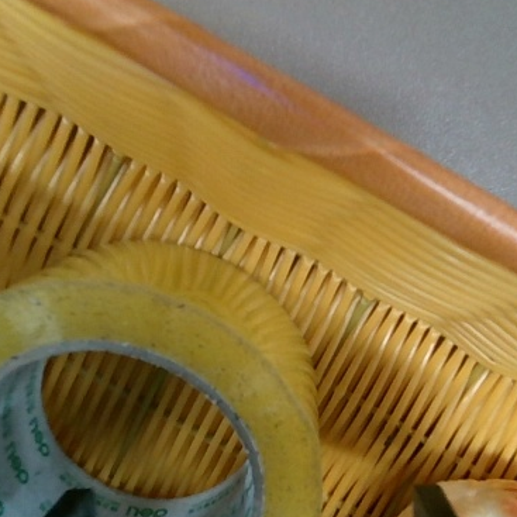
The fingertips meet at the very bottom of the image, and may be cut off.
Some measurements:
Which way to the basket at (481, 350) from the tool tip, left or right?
Right.
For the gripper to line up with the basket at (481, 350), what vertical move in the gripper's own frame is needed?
4.4 cm up.
